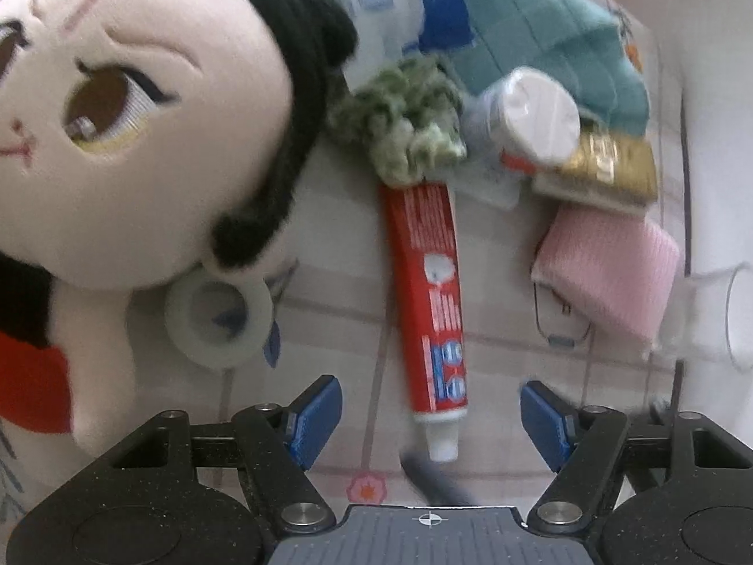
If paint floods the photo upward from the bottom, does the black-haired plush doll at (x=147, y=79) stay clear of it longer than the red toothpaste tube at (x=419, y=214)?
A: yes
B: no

A

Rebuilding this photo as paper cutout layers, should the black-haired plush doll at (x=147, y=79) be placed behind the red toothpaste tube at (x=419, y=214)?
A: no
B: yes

A

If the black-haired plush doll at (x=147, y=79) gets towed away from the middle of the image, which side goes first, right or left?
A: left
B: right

A

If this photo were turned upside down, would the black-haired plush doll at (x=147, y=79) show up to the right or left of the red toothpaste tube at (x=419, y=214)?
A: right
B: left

A

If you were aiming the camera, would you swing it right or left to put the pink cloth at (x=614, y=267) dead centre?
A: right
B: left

A

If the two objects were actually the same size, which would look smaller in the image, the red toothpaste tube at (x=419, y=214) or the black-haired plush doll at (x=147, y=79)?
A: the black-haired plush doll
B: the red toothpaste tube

B

